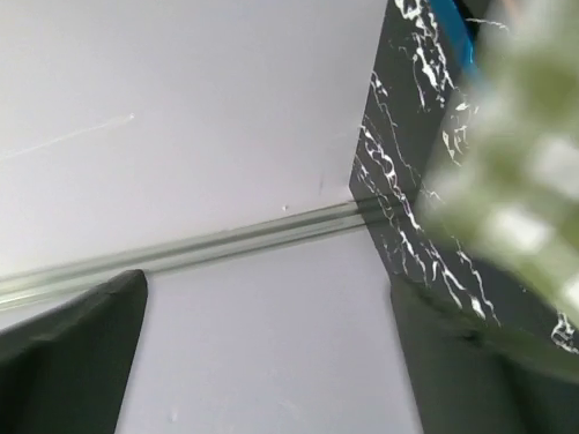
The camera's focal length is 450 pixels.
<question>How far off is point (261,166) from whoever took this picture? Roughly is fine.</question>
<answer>0.52 m</answer>
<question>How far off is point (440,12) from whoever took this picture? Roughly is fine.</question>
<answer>0.31 m</answer>
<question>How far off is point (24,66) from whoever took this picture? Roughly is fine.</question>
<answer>0.34 m</answer>
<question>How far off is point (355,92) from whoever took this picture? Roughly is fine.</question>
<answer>0.47 m</answer>
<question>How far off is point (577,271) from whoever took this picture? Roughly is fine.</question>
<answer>0.25 m</answer>
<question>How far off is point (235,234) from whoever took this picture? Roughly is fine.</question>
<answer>0.60 m</answer>
